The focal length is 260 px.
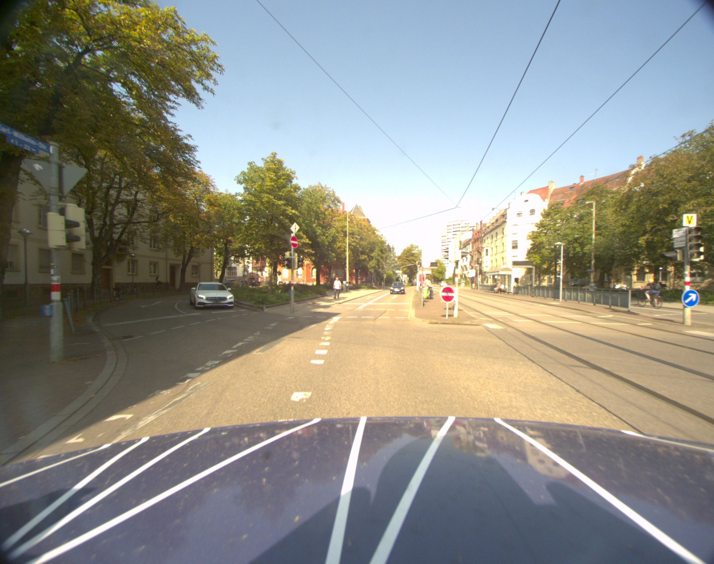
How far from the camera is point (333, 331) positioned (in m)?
8.53

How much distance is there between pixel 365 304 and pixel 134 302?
16.3 meters

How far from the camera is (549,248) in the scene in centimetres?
3775

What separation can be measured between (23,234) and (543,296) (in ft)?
105

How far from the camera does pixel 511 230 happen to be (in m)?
56.9

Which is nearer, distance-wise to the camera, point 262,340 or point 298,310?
point 262,340

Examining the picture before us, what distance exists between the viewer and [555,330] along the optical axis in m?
8.23

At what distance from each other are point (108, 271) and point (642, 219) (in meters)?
45.5

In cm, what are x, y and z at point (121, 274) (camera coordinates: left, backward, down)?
(2347, -2671, -68)

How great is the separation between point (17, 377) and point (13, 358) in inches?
64.5

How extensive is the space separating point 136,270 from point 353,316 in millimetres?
28878

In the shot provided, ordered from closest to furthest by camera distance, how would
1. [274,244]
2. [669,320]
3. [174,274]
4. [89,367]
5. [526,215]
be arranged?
[89,367] → [669,320] → [274,244] → [174,274] → [526,215]

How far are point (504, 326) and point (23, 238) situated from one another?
2204cm

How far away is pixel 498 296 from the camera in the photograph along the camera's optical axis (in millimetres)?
25182

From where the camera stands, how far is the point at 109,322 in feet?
35.2

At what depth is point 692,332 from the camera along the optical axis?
7.80 metres

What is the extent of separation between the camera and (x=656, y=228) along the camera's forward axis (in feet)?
67.2

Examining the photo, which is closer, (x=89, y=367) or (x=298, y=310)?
(x=89, y=367)

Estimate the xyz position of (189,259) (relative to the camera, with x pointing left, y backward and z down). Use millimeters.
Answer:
(19303, -30744, -2565)

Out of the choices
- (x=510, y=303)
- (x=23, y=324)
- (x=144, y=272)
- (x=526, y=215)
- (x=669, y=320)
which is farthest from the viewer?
(x=526, y=215)

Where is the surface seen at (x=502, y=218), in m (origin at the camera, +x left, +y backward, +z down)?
(-36.34, -63.81, -15.59)

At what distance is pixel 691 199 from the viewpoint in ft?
53.5

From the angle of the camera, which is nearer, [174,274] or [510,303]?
[510,303]
